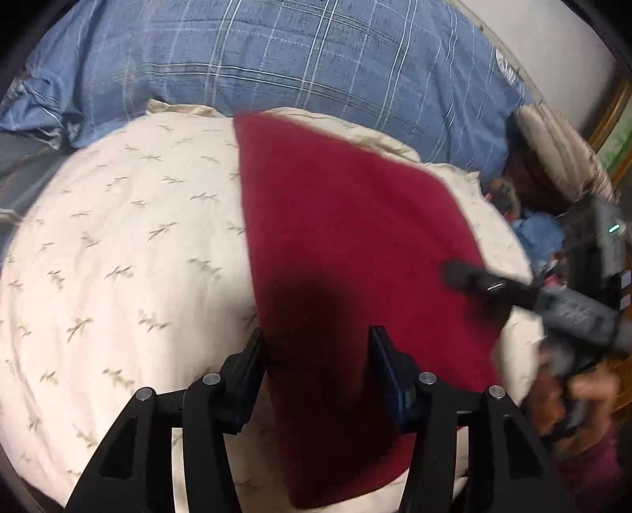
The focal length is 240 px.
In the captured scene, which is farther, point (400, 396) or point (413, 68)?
point (413, 68)

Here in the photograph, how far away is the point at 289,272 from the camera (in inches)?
6.19

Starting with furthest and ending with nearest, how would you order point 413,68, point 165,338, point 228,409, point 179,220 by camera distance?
1. point 413,68
2. point 179,220
3. point 165,338
4. point 228,409

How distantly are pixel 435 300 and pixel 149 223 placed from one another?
0.224m

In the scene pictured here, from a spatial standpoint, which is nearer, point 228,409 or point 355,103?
point 228,409

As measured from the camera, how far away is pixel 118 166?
163 mm

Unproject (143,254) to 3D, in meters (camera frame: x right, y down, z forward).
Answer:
(-0.110, -0.008, 0.130)

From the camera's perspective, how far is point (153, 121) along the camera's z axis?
8.43 inches

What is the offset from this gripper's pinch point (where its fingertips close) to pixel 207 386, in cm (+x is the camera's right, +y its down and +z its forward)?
(-3.6, 0.5, -6.1)

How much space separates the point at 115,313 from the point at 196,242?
0.071m

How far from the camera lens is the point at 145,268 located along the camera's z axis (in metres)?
0.126

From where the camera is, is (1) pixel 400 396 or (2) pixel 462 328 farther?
(2) pixel 462 328

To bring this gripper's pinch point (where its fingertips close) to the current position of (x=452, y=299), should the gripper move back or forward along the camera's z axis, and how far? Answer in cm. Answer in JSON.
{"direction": "forward", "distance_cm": 5.7}

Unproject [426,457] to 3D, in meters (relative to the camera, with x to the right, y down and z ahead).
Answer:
(0.028, 0.048, 0.043)

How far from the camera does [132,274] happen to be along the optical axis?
12.0 centimetres

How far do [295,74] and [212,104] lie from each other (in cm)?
12.7

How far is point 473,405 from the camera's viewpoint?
6.1 cm

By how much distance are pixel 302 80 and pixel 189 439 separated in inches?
14.95

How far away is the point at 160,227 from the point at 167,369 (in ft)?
0.313

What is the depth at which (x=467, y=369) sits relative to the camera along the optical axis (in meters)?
0.152

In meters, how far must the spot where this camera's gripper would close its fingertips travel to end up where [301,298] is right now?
0.025

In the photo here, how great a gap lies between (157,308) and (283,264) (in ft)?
0.274

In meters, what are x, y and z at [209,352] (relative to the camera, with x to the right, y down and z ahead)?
(-0.056, 0.046, 0.117)

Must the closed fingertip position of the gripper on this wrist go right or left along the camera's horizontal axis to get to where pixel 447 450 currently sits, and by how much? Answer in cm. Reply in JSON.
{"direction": "right", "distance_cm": 3.4}

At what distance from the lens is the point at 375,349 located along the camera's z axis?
0.104 meters

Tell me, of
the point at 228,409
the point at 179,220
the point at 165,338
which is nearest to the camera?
the point at 228,409

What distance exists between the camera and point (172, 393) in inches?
2.71
